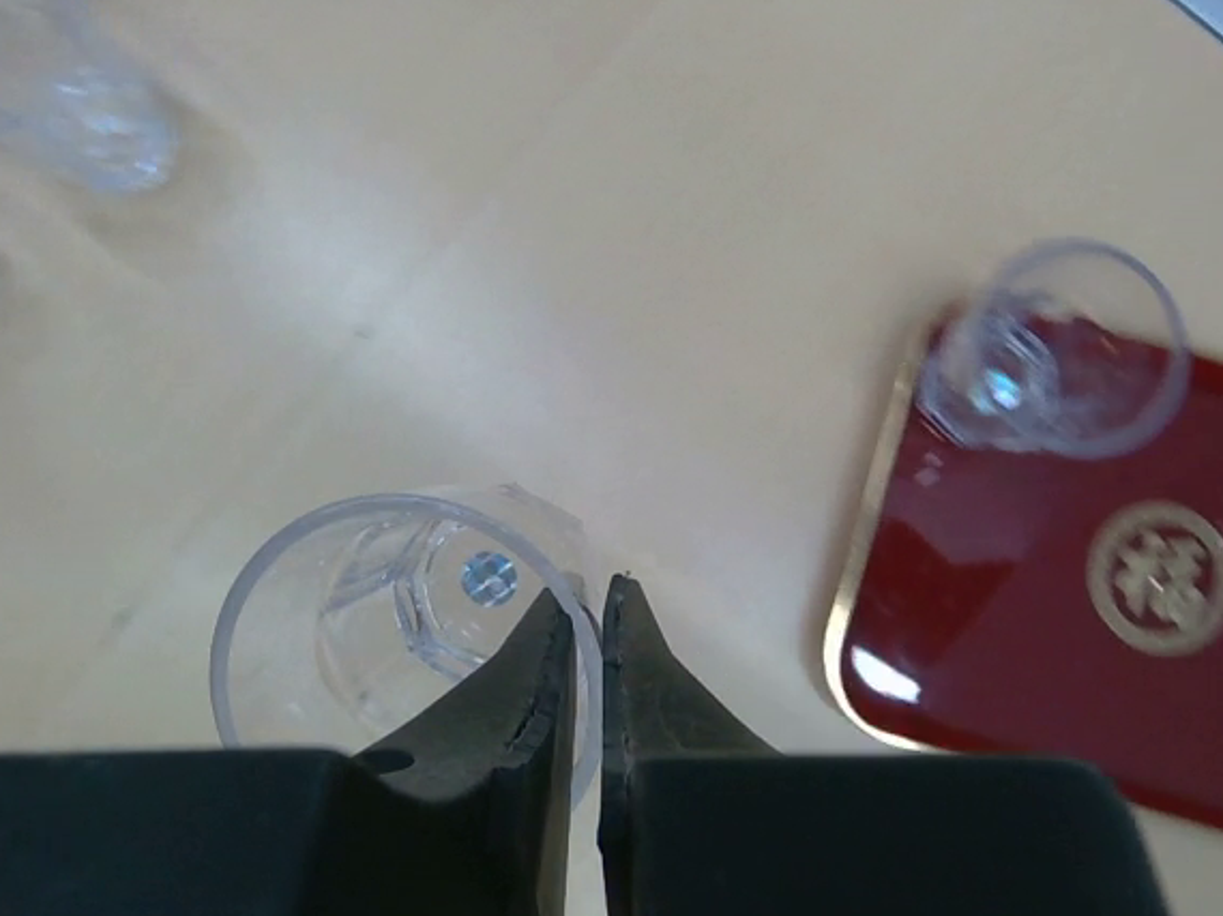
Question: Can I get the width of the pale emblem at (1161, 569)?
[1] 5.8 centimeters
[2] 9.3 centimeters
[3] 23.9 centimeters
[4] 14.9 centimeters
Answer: 1

